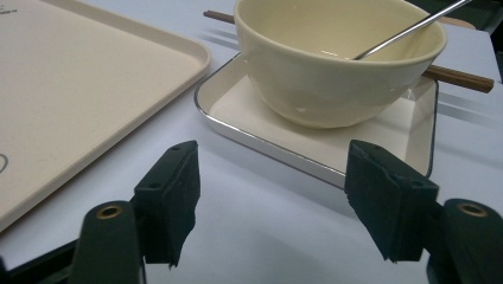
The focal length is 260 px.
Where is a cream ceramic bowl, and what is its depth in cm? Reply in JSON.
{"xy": [300, 36], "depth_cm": 20.7}
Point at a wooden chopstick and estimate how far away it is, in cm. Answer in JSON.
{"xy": [477, 83], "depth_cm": 18.9}
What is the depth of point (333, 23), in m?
0.201
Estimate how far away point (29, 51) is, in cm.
22.9
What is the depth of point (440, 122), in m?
0.195
